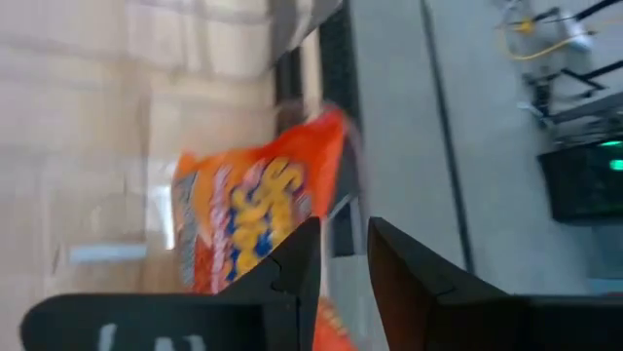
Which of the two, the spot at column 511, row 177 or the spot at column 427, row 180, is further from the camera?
spot at column 511, row 177
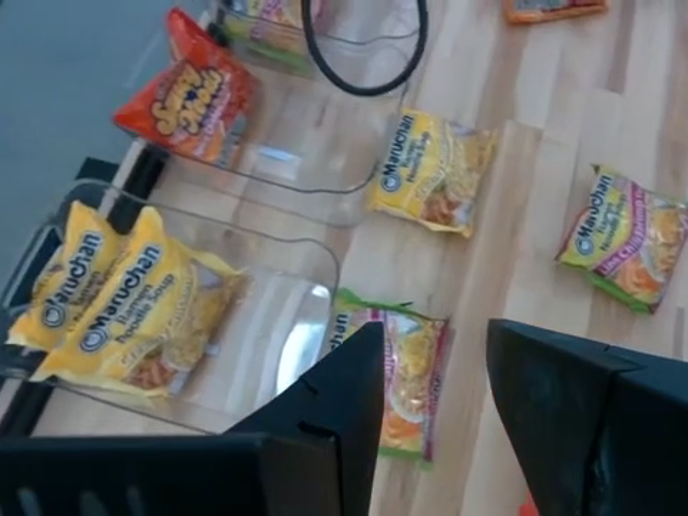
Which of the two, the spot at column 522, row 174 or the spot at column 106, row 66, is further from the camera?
spot at column 106, row 66
